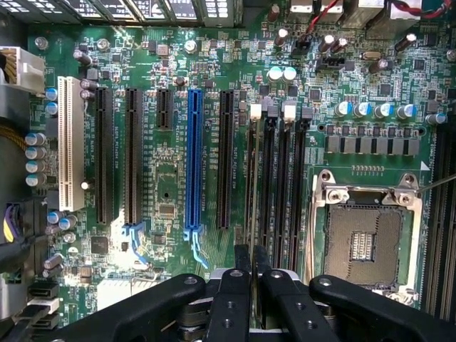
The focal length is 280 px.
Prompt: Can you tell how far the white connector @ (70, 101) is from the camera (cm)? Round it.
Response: 17 cm

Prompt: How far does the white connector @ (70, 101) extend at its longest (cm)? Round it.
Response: 8 cm

